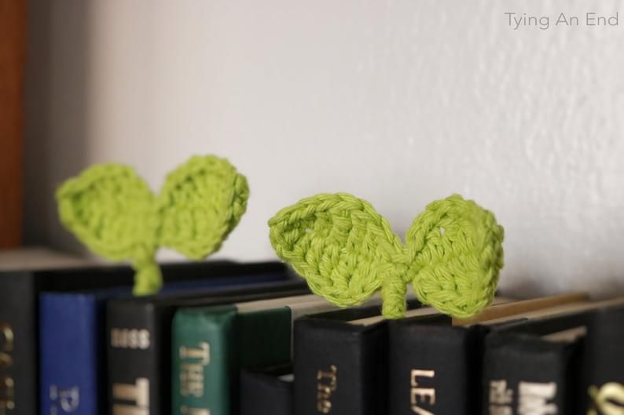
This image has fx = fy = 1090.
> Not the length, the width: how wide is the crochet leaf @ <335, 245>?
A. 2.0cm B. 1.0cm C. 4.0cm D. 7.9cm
C
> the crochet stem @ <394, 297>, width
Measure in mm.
9mm
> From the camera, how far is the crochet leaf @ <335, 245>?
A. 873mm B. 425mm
B
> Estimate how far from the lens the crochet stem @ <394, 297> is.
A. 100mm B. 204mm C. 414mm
C
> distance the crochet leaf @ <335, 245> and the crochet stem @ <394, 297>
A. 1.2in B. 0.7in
A
